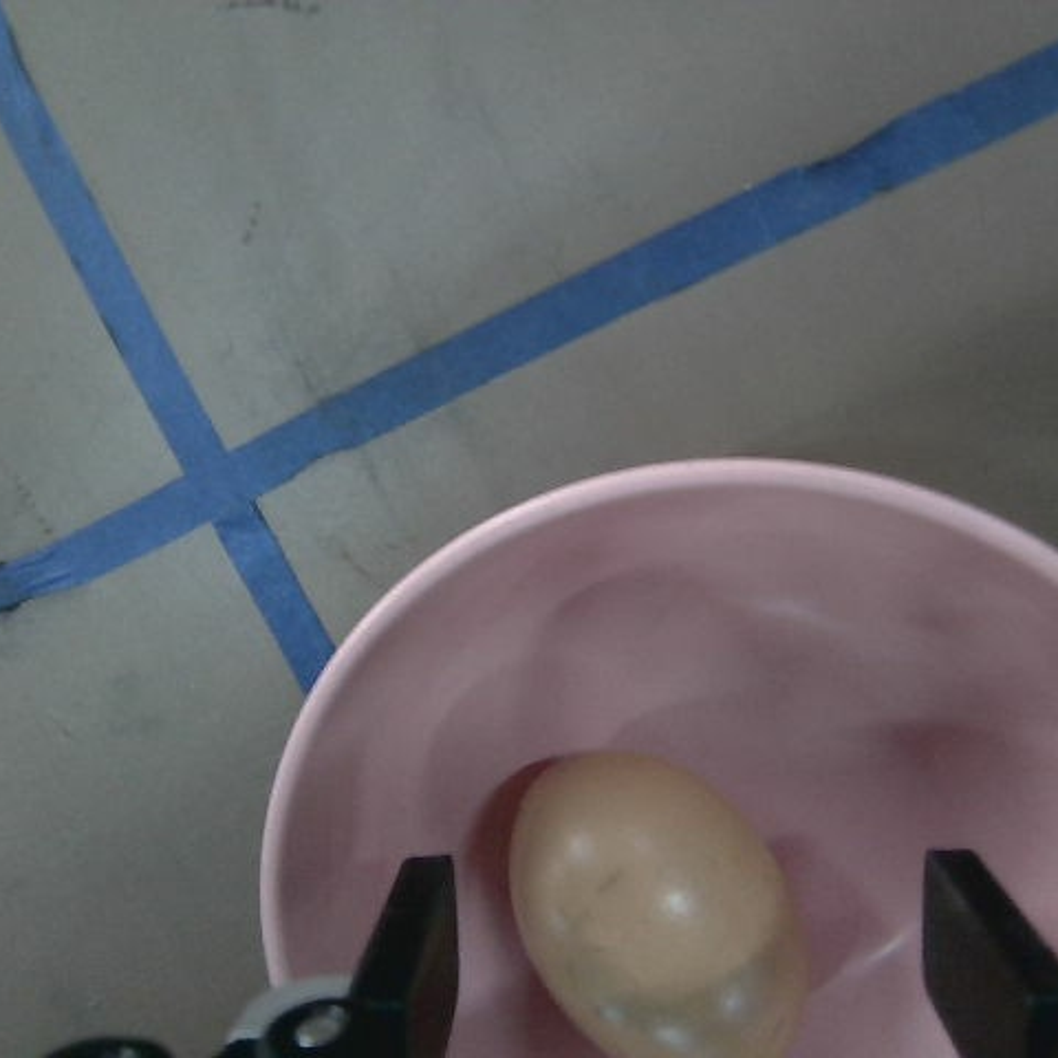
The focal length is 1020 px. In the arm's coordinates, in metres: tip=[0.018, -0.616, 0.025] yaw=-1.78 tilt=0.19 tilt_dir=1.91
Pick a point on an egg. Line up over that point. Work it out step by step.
Egg: at (651, 898)
Where the gripper would land: (684, 898)
Error right in the image ≈ -0.005 m
Error up in the image ≈ 0.003 m
Image right, in the arm's axes = (cos(yaw), sin(yaw)) = (cos(-1.78), sin(-1.78)) = (-0.208, -0.978)
Image up, in the arm's axes = (-sin(yaw), cos(yaw)) = (0.978, -0.208)
Move = error right × image right + error up × image up = -0.005 × (-0.208, -0.978) + 0.003 × (0.978, -0.208) = (0.004, 0.004) m
Goal = tip + move = (0.018, -0.616) + (0.004, 0.004) = (0.022, -0.612) m
Distance to move = √(0.004² + 0.004²) = 0.006 m
Lined up to begin with (within 0.02 m)? 0.006 < 0.02, so yes
